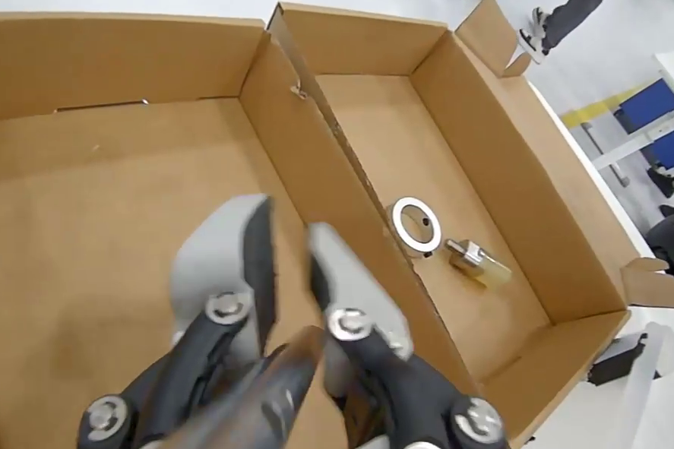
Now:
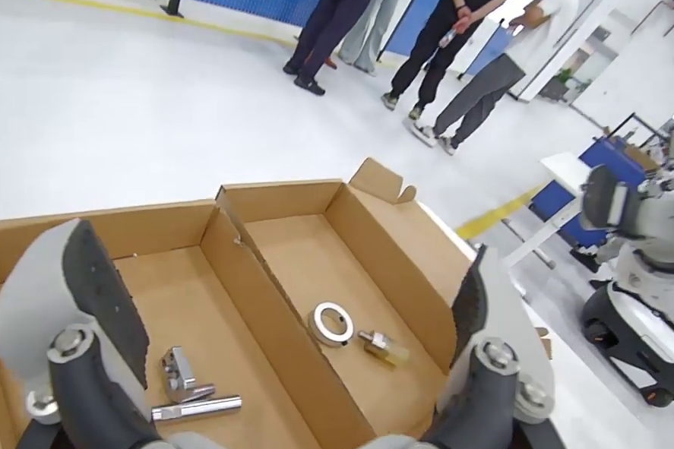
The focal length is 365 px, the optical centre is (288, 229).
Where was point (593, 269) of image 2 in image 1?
[667, 193]
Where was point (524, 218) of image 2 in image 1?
[606, 126]
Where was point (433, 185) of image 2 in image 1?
hidden
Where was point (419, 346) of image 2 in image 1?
[516, 266]
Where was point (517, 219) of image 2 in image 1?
[598, 125]
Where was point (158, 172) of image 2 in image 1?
hidden
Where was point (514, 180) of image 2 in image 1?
[604, 78]
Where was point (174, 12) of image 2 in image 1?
out of view
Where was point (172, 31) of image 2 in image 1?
out of view
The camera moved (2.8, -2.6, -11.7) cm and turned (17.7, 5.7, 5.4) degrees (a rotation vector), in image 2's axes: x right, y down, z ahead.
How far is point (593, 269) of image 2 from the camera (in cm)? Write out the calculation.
Match in image 1: (667, 193)
Lens distortion: too large to triangulate
Depth ≈ 281.1 cm
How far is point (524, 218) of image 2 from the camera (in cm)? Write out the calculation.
Match in image 1: (606, 126)
Lens distortion: too large to triangulate
Depth ≈ 289.4 cm
